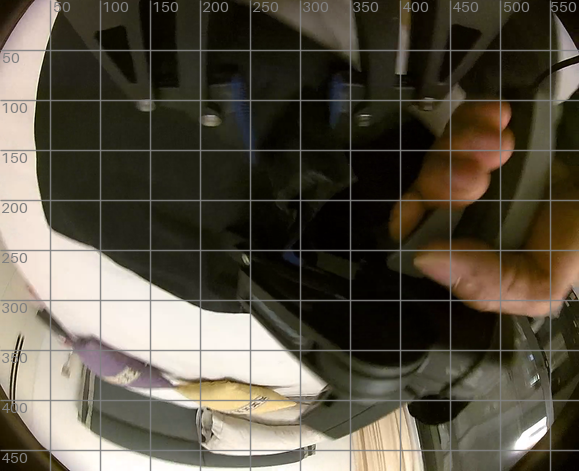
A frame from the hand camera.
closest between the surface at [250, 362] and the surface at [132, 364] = surface at [250, 362]
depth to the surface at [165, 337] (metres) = 0.38
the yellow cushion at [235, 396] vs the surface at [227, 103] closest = surface at [227, 103]
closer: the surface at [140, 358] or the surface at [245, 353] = surface at [245, 353]
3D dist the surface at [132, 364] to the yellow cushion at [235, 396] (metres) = 0.42
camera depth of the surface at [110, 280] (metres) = 0.25
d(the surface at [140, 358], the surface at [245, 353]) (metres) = 0.52
